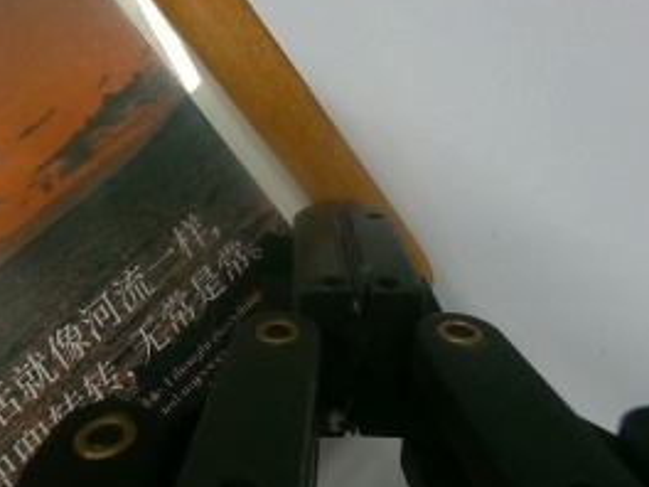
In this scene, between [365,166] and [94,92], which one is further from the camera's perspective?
[365,166]

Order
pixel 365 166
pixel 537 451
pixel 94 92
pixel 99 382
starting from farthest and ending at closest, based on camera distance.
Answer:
pixel 365 166 → pixel 94 92 → pixel 99 382 → pixel 537 451

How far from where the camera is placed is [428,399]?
0.068 metres

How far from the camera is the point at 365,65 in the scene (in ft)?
0.554

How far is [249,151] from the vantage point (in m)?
0.140

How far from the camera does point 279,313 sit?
0.076m

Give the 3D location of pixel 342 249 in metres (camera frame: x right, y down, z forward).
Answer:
(0.003, 0.001, 0.090)

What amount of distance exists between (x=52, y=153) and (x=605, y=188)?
14.6 centimetres

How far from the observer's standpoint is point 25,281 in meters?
0.114

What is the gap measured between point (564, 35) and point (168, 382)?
16.3 cm

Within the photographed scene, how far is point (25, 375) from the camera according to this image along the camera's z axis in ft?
0.343

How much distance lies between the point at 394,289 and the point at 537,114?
11.0 cm

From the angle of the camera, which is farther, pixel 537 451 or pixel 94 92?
pixel 94 92

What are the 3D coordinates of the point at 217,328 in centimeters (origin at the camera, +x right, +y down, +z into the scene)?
(-2.3, 1.8, 11.2)

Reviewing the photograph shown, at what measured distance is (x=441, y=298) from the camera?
0.450 feet

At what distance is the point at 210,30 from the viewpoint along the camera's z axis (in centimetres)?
13.8

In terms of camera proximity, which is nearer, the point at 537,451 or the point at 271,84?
the point at 537,451

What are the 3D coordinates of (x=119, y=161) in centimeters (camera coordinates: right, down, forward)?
(-5.1, -2.0, 12.9)

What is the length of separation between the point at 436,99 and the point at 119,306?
11.0 cm

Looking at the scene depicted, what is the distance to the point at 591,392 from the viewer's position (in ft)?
0.425

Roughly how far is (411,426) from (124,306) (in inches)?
2.70

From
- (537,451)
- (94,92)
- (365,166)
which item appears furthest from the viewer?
(365,166)

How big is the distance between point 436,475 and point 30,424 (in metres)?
0.075
